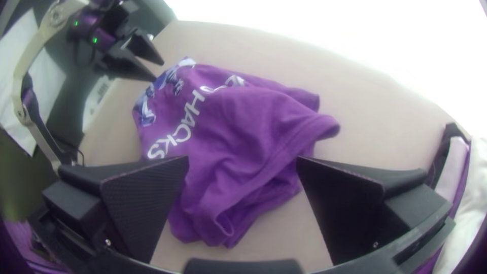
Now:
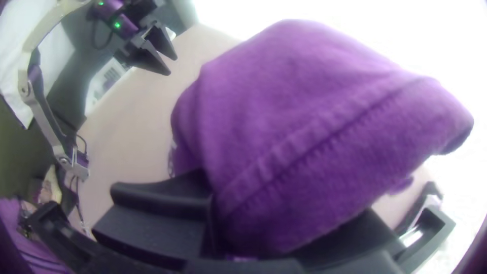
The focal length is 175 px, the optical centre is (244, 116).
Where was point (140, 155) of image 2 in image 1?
[125, 153]
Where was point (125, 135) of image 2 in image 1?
[114, 138]
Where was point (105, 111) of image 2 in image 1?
[98, 123]
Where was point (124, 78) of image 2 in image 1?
[111, 90]
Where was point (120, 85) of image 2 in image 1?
[109, 96]
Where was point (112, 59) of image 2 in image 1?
[102, 75]
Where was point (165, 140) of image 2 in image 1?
hidden
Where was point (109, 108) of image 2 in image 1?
[101, 119]
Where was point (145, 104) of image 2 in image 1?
[129, 105]
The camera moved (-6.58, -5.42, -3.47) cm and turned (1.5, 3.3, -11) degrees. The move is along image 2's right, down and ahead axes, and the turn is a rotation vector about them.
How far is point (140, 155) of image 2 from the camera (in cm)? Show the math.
In image 1: (125, 153)
Lens distortion: too large to triangulate
Estimated depth ≈ 35.4 cm
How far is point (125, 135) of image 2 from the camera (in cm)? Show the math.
In image 1: (114, 138)
Lens distortion: too large to triangulate
Estimated depth ≈ 40.4 cm
